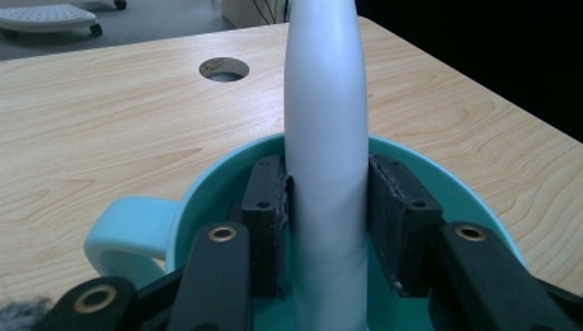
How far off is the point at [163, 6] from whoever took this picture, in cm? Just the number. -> 179.4
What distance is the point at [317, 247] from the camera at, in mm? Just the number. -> 90
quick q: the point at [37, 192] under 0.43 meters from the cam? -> Yes.
